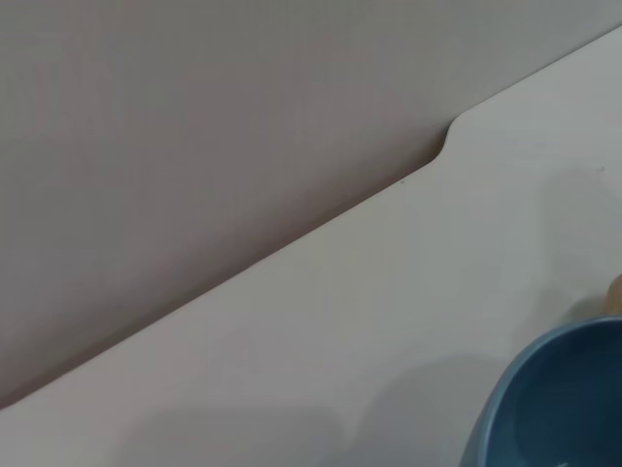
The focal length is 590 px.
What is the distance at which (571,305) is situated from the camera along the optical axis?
1.144ft

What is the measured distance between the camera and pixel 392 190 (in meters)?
0.41

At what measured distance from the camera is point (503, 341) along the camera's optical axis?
331 millimetres

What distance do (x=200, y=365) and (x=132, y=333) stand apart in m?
0.07

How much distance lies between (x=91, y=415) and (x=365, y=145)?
0.773 ft

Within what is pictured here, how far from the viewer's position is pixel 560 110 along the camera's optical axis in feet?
1.54

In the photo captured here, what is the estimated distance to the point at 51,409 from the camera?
300 millimetres

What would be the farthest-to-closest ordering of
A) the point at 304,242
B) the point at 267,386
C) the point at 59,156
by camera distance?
1. the point at 304,242
2. the point at 267,386
3. the point at 59,156

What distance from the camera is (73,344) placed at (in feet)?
1.12

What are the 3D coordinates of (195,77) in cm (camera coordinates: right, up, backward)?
(-5.0, 7.3, -27.2)

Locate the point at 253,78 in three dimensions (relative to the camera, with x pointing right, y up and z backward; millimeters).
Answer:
(-26, 79, -296)

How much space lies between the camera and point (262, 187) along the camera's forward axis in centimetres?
35.9

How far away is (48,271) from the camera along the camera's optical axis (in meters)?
0.29

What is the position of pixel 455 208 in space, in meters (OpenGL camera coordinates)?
(0.101, 0.018, -0.397)

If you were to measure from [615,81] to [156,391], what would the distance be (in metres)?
0.44

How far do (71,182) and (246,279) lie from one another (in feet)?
0.40

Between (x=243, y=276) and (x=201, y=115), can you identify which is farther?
(x=243, y=276)

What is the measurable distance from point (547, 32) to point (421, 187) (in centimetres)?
17.6

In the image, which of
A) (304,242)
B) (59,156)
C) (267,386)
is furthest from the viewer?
(304,242)

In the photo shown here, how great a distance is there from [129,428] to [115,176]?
12.4 cm

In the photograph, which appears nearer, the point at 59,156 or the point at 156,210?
the point at 59,156

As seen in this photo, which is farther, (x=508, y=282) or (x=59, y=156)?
(x=508, y=282)

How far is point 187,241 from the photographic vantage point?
13.64 inches
